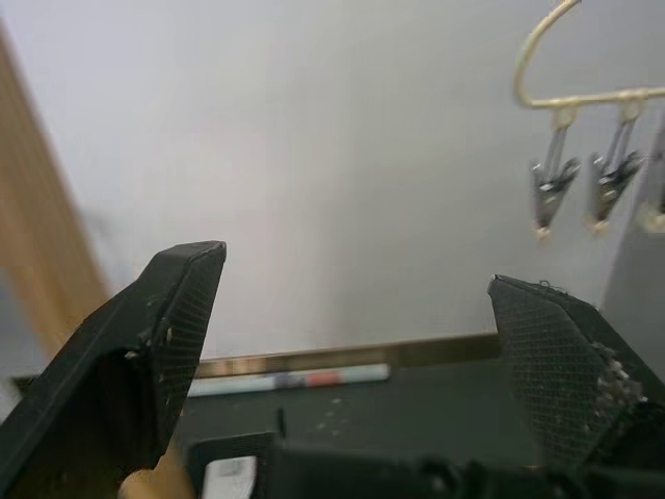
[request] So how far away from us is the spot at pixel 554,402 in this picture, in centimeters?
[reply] 7.6cm
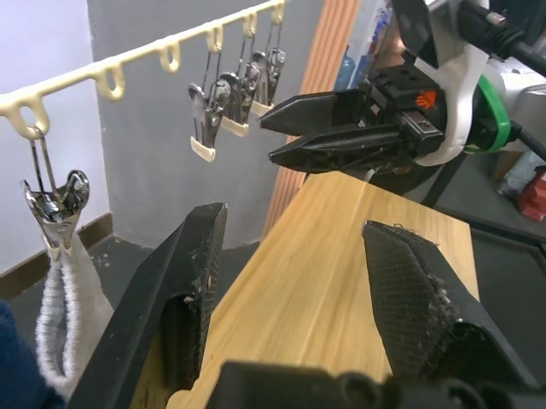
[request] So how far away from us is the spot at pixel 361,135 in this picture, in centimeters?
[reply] 17.0cm
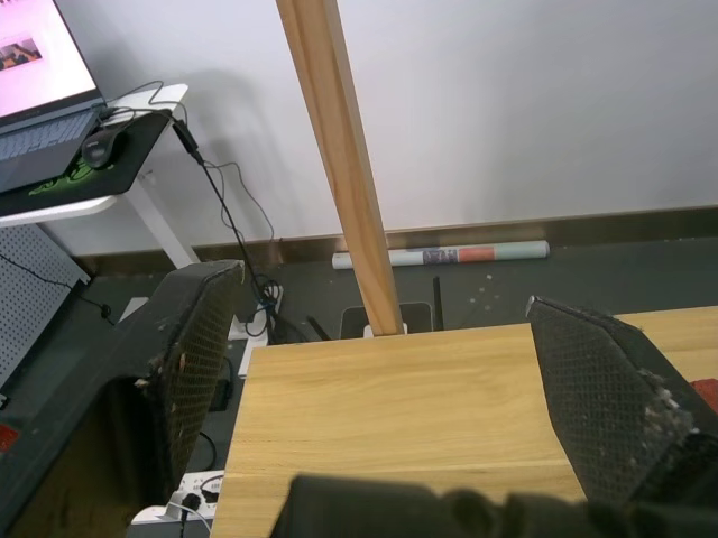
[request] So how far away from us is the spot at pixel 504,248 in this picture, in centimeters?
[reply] 114.5cm
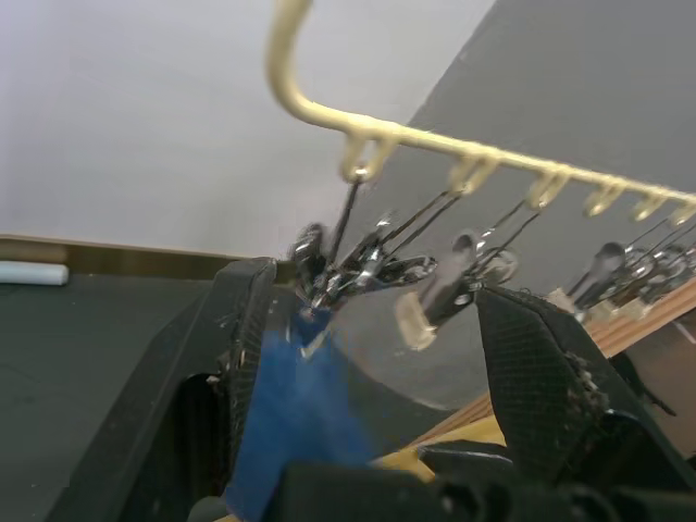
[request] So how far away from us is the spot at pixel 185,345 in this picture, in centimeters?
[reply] 6.6cm
